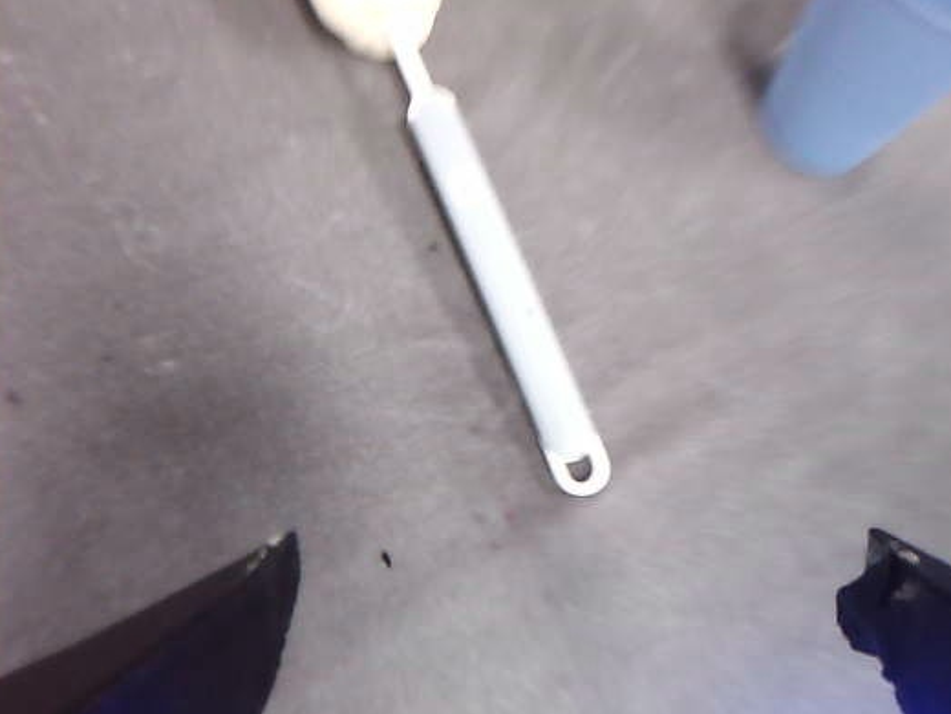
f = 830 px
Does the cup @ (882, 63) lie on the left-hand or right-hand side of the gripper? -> Going by the photo, right.
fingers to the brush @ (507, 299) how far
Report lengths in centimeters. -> It measures 18.3 cm.
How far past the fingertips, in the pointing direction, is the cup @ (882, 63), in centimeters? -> 23.4 cm forward.
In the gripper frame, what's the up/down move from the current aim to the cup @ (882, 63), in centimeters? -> It's 7.8 cm up.
